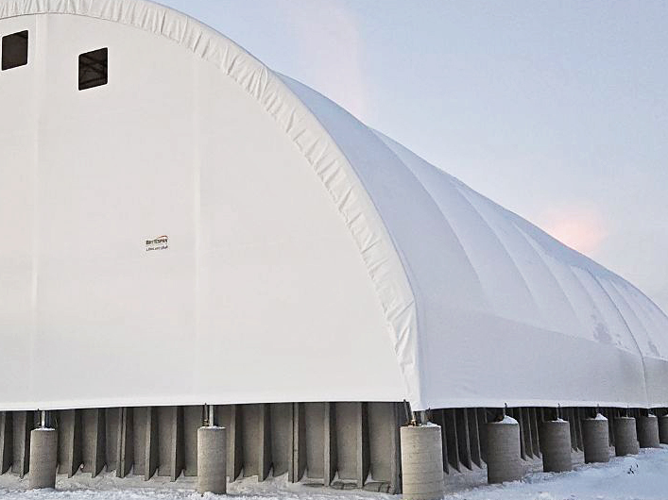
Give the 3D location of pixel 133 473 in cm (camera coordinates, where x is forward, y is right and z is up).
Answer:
(2254, -461, -514)

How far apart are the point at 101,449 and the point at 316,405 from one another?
5.74m

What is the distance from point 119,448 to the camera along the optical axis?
2264cm

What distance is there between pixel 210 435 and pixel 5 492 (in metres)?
5.49

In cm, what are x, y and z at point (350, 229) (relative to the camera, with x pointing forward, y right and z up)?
(1898, 31, 39)

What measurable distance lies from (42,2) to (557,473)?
1748 centimetres

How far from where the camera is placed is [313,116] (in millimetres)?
19783

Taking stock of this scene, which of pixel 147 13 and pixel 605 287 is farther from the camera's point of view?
pixel 605 287

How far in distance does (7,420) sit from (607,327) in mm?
20003

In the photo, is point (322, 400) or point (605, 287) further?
point (605, 287)

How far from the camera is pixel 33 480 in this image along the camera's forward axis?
70.2ft

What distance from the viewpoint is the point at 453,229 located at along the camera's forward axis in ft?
75.1

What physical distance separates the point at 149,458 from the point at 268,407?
3088mm

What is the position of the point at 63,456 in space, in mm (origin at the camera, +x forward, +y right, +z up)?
(23396, -6472, -4945)

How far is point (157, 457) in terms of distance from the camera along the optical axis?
22364 millimetres

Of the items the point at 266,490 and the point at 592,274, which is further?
the point at 592,274

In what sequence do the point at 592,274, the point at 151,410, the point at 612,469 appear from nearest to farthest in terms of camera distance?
the point at 151,410 < the point at 612,469 < the point at 592,274

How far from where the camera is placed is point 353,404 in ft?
67.4

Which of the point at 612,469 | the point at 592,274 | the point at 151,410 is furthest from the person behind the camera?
the point at 592,274

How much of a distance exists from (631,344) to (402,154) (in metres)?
16.2

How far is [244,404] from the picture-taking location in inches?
826

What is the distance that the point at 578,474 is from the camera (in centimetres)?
2464

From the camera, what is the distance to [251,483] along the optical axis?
67.9 feet
